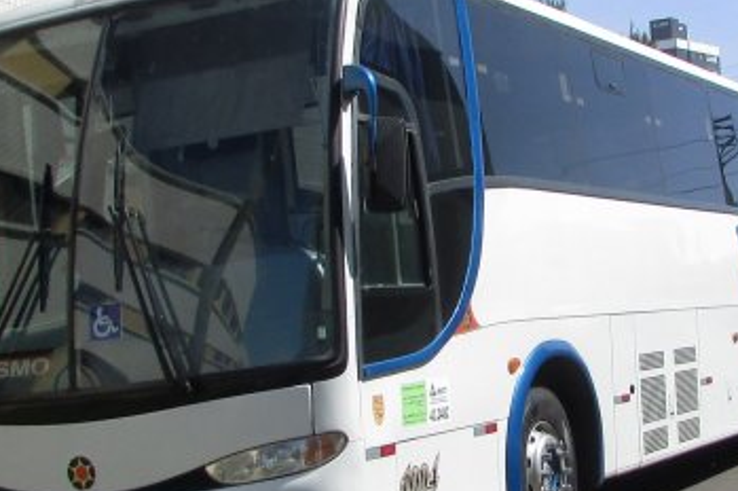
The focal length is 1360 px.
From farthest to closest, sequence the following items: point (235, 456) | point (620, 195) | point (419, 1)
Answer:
point (620, 195) → point (419, 1) → point (235, 456)

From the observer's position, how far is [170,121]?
6.61 m

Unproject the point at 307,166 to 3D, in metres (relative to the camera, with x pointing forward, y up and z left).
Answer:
(6.39, 0.37, 0.29)

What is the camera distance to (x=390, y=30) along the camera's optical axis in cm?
713

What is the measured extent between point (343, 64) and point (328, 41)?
160mm

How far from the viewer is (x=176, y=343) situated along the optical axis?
6.23 metres

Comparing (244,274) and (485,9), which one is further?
(485,9)

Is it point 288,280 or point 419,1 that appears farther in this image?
point 419,1

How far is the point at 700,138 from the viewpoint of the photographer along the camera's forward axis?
39.0ft

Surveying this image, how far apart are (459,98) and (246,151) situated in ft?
5.82

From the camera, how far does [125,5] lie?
7.02 metres

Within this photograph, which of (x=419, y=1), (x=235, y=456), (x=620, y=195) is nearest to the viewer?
(x=235, y=456)

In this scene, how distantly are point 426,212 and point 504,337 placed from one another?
129 centimetres

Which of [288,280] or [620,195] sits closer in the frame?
[288,280]

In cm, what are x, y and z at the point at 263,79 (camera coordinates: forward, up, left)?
(659, 80, 51)

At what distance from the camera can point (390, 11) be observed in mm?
7150

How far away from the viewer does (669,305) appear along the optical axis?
10.5m

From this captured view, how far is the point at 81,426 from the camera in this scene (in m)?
6.38

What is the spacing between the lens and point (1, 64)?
7270 millimetres

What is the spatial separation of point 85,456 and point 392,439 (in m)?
1.45

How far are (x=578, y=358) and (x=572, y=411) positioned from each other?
40 centimetres

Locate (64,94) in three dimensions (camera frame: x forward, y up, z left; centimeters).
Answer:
(689, 77, 155)

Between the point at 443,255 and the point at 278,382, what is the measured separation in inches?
57.1
